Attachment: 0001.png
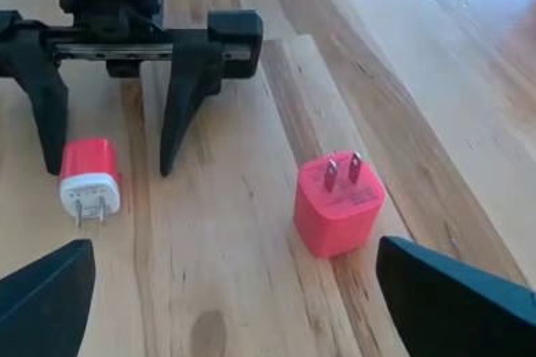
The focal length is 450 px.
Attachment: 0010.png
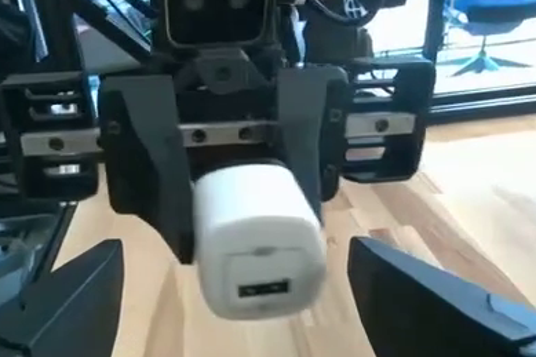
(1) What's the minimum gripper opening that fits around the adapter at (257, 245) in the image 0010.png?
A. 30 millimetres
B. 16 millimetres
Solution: A
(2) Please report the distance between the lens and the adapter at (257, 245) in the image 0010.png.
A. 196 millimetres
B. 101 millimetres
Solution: B
